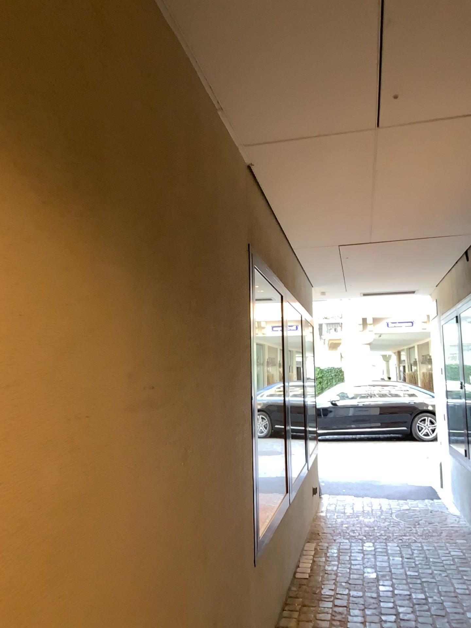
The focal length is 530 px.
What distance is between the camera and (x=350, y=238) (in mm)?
4328

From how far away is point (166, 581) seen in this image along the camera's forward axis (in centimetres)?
148

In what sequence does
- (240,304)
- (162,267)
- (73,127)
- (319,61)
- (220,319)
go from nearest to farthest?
(73,127) < (162,267) < (319,61) < (220,319) < (240,304)

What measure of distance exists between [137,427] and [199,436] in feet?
1.69

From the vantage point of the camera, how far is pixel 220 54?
1832 millimetres

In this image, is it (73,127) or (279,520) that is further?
(279,520)

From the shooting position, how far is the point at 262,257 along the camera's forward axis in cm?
330

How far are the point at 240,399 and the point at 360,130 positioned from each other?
1.35m

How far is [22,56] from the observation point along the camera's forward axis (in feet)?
3.09

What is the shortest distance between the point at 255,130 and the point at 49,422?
1.81m

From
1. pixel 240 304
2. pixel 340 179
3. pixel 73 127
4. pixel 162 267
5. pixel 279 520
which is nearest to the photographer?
pixel 73 127

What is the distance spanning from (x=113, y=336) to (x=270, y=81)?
126 centimetres

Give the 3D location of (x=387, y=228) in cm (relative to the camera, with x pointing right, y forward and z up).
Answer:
(115, 401, 64)

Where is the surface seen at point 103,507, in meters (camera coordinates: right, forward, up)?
(-0.29, 1.15, -0.43)

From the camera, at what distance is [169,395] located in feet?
5.14

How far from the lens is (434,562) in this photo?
13.8ft

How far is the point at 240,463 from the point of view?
235cm

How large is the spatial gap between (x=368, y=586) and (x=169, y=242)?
3.20 m

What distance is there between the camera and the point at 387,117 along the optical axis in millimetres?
2291

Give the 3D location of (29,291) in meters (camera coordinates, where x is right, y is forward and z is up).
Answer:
(-0.37, 0.93, 0.04)

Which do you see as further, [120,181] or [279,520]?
[279,520]

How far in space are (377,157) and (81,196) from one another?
196 centimetres

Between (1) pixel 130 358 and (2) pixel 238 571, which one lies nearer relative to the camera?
(1) pixel 130 358
